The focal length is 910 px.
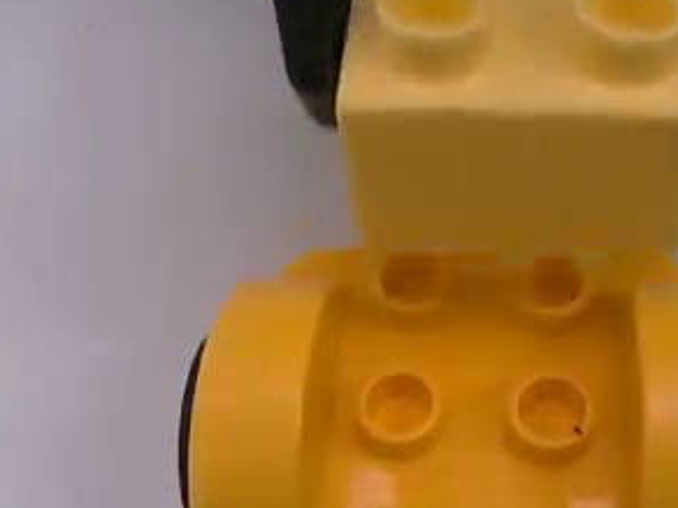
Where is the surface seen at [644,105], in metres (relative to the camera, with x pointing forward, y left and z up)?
(0.074, -0.026, 0.012)

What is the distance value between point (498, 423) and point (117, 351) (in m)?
0.061

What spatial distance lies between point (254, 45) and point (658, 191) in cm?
10.3

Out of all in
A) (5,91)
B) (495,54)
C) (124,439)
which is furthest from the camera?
(5,91)

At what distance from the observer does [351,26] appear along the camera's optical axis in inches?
3.26

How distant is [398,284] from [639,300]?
2.7cm

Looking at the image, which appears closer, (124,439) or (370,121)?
(370,121)

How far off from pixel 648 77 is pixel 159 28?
118mm

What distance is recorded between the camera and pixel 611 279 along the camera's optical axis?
0.332ft

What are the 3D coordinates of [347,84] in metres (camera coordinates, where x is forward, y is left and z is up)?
(0.079, -0.001, 0.014)

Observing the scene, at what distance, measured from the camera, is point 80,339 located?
5.29 inches

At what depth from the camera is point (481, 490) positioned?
93 millimetres

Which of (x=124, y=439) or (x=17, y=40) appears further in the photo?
(x=17, y=40)

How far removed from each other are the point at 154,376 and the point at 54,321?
0.063 feet

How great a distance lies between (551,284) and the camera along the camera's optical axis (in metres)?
0.104

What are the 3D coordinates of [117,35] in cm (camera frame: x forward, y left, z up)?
(17.4, 4.0, 4.0)

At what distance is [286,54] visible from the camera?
0.276 ft

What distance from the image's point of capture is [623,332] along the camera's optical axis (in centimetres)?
9.7

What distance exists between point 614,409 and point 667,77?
0.037 m

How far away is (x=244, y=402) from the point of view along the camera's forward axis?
0.092m

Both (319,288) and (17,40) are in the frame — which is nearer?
(319,288)

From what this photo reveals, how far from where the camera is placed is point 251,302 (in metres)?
0.100

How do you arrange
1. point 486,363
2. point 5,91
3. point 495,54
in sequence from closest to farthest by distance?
1. point 495,54
2. point 486,363
3. point 5,91
